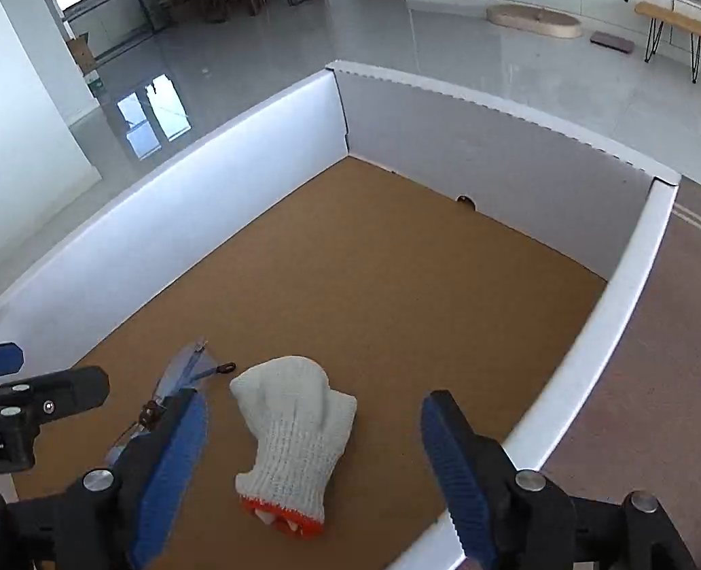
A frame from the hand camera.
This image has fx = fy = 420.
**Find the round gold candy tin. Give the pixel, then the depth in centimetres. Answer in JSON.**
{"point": null, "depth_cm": null}

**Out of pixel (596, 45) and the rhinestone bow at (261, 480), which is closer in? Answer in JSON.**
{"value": null}

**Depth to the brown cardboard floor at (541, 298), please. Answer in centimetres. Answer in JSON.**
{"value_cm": 26.3}

